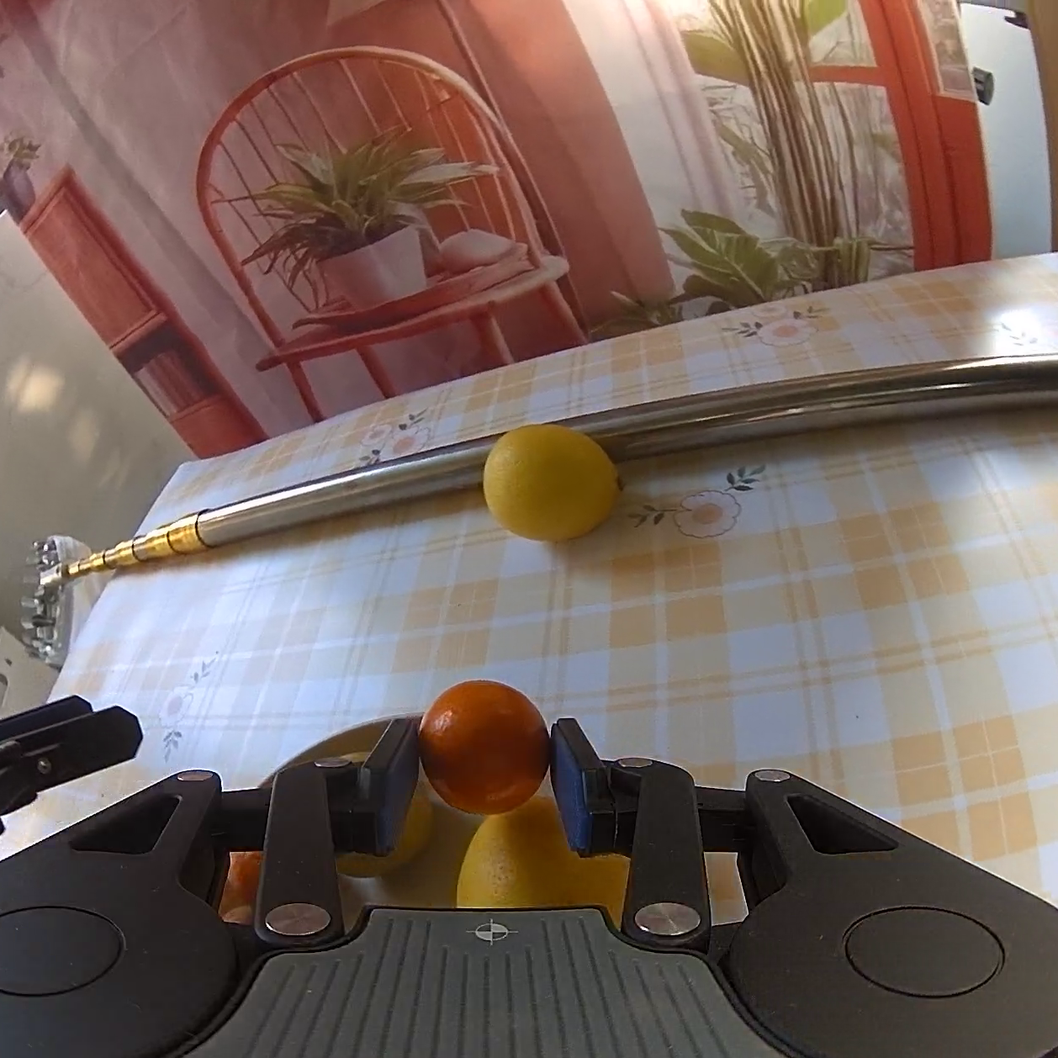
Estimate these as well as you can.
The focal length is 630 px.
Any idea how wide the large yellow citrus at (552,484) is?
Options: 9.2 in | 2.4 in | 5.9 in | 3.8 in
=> 2.4 in
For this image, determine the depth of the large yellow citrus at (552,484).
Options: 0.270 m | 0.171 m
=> 0.270 m
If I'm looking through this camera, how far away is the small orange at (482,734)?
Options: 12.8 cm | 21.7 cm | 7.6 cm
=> 12.8 cm
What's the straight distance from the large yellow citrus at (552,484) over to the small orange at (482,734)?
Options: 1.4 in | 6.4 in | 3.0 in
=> 6.4 in
